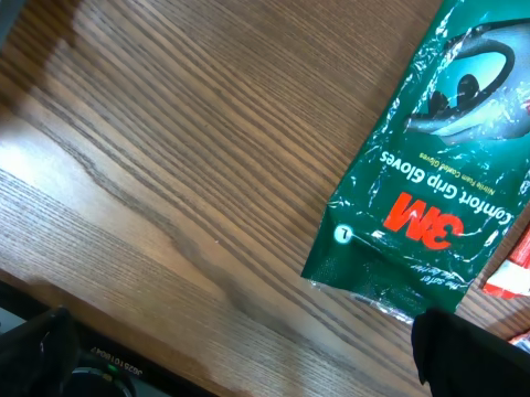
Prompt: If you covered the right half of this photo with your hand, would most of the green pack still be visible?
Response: No

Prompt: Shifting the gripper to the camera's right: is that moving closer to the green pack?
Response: Yes

